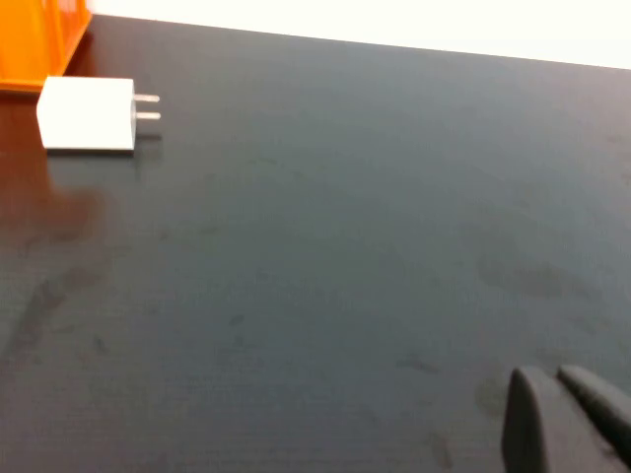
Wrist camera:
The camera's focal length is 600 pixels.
Depth reading at the spot at x=568, y=373? Reply in plain English.
Answer:
About 4.3 inches.
With the spot at x=515, y=302 as zero, what's the depth of the spot at x=211, y=68? Reply in plain English.
Answer:
Something like 6.1 inches.
Give the 3D distance separating the spot at x=481, y=123 and the spot at x=211, y=68. Reply in plain English.
Answer:
Just about 8.9 inches.
